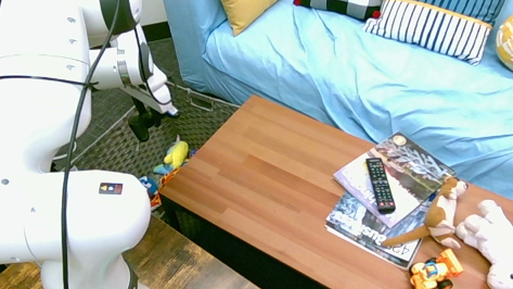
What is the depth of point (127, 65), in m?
1.047
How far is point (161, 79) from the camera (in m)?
1.181
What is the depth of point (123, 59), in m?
1.046
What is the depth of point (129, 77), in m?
1.059
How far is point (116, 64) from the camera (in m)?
1.042
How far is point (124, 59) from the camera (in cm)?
104.6
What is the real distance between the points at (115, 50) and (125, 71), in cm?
5.6
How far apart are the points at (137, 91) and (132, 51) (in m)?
0.206
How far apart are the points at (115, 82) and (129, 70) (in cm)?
4.5
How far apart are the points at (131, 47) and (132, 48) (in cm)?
0.4
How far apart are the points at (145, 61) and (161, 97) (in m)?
0.153
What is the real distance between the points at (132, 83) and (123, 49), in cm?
8.2
